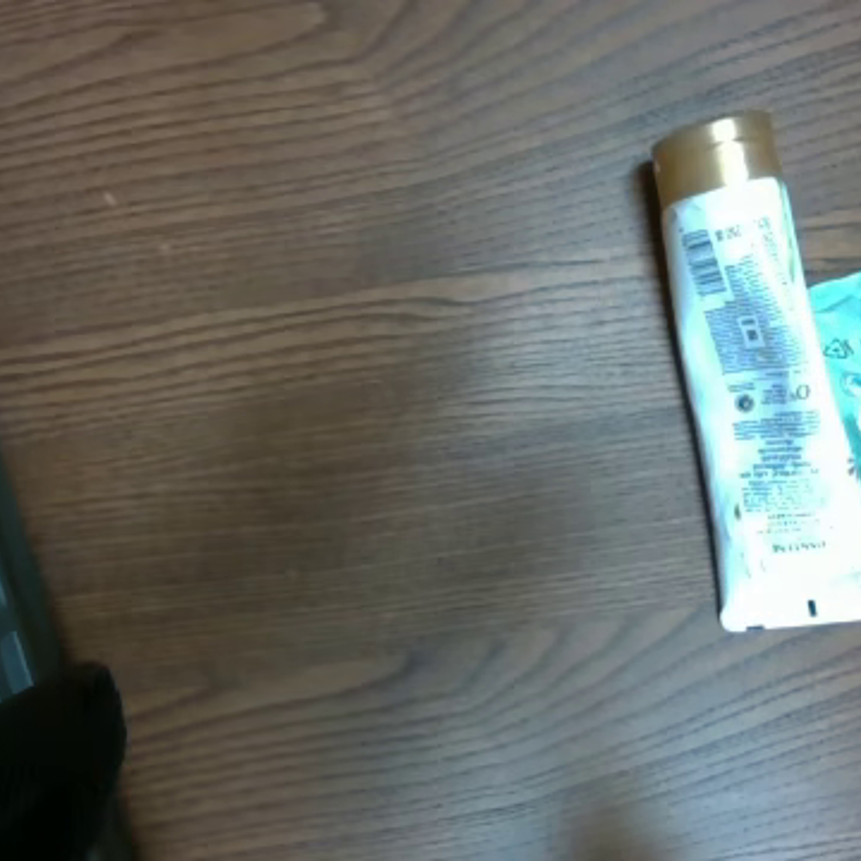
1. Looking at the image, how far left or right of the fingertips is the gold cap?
Estimate: 7.4 cm to the right.
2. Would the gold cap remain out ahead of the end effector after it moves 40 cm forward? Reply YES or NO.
NO
